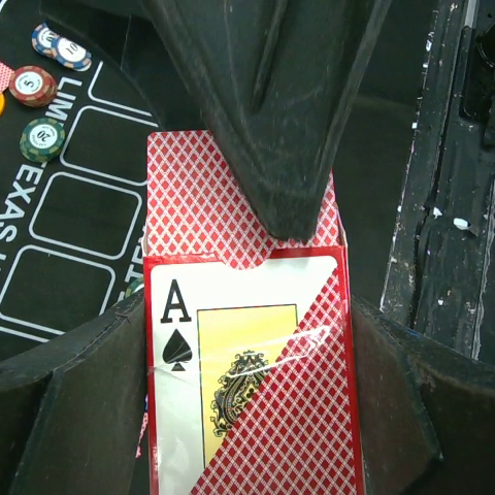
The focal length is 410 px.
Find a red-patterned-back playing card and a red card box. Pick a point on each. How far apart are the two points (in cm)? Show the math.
Red-patterned-back playing card: at (253, 391), depth ≈ 11.9 cm
Red card box: at (294, 442), depth ≈ 5.3 cm
Gap in the image plane ≈ 1.7 cm
Depth gap = 11.9 - 5.3 = 6.6 cm
Total distance = sqrt(gap in the image plane^2 + depth gap^2) = sqrt(1.7^2 + 6.6^2) = 6.8 cm
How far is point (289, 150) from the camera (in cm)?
10.1
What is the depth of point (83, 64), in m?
0.430
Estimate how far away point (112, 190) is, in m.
0.403
